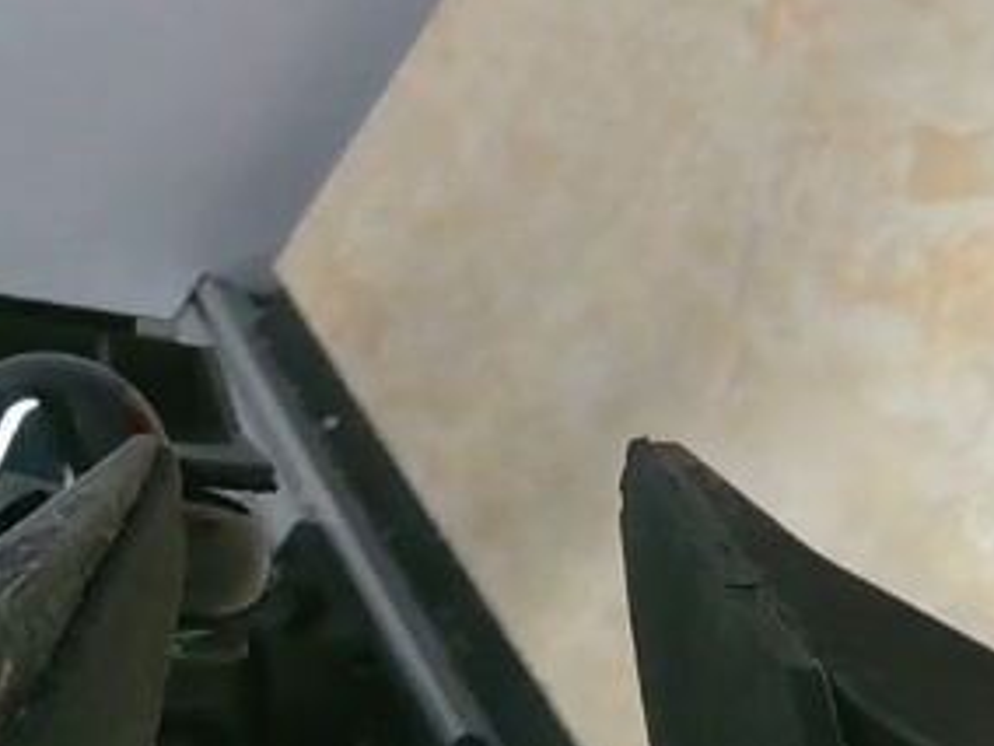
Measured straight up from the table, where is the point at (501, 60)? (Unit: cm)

Approx. 0 centimetres.

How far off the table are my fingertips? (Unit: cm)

Approx. 30 centimetres.

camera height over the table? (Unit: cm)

Approx. 39 centimetres.

